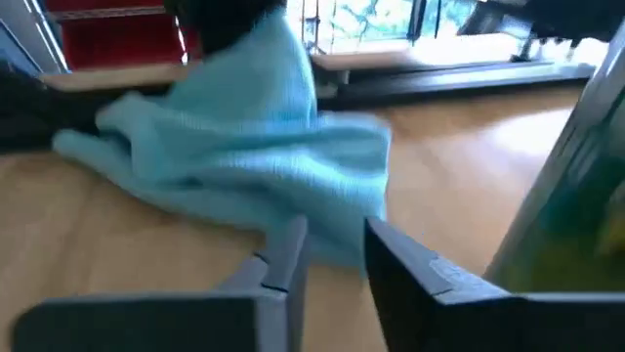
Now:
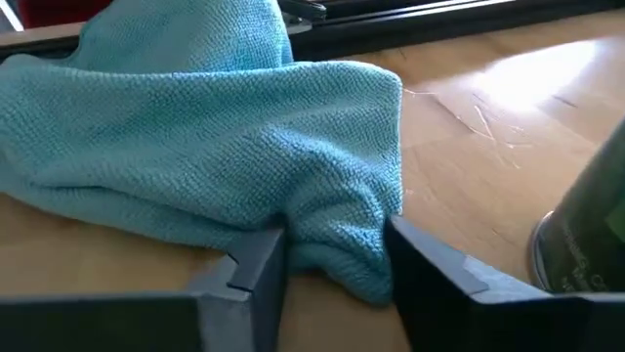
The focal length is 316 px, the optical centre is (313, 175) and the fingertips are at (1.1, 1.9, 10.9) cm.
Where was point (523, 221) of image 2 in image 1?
[480, 248]
